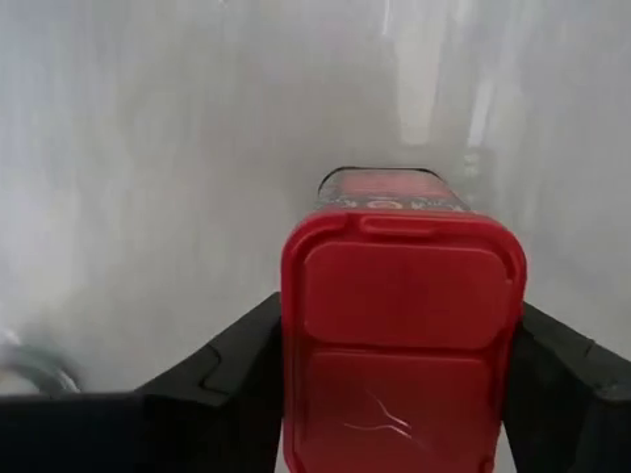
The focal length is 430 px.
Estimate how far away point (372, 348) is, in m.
0.08
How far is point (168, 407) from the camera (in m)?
0.04
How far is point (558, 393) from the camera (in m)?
0.07
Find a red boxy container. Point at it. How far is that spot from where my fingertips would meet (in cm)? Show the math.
Where the fingertips would meet: pixel (386, 315), depth ≈ 11.0 cm
Red boxy container: pixel (404, 267), depth ≈ 7.7 cm
Ahead = object depth - fingertip depth = 7.7 - 11.0 = -3.3 cm
Right of the fingertips ≈ 0.0 cm
Down from the fingertips ≈ -1.4 cm
Straight-line distance = sqrt(ahead^2 + right^2 + down^2) = sqrt((-3.3)^2 + 0.0^2 + (-1.4)^2) = 3.6 cm
